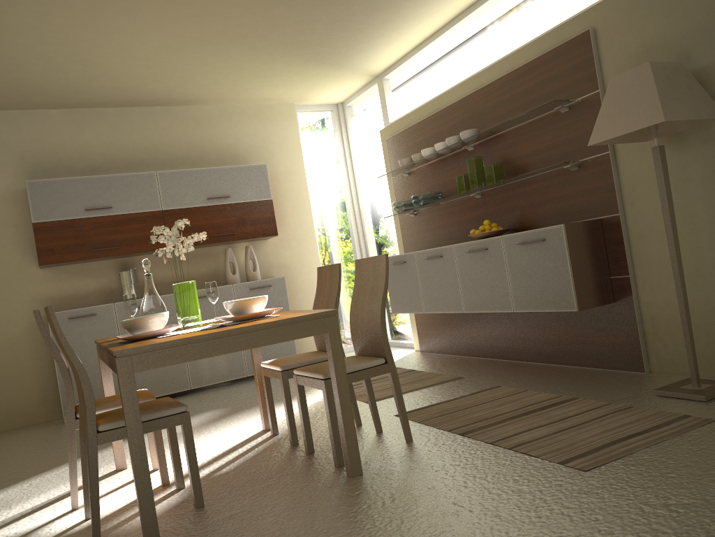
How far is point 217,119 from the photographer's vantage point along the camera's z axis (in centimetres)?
681

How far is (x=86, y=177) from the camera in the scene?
587cm

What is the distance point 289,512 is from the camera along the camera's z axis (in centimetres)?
259

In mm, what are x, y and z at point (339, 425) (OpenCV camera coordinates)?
(-84, 744, 2937)

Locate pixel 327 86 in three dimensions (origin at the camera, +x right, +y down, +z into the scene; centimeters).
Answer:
(-33, -200, 680)

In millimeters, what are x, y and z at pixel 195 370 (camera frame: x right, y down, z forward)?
(-1615, 1015, 6186)

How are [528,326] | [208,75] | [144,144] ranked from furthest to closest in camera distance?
[144,144] → [208,75] → [528,326]

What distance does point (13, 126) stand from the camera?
19.5 ft

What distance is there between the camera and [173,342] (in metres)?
2.59

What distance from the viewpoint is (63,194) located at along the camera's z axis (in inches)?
227

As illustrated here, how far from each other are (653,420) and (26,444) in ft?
15.1

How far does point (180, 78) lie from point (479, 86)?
2777mm

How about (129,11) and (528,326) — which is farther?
(528,326)

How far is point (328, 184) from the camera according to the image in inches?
294

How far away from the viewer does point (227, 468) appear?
11.1 ft

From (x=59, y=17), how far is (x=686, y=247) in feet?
14.2

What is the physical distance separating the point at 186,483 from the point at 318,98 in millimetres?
5043

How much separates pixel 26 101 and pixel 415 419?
4.69 meters

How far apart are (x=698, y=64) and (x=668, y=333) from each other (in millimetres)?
1591

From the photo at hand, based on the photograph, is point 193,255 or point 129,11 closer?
point 129,11

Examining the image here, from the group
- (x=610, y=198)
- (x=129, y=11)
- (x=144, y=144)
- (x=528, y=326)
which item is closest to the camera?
(x=610, y=198)

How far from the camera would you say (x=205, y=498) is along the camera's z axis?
294 cm

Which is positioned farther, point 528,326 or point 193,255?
point 193,255
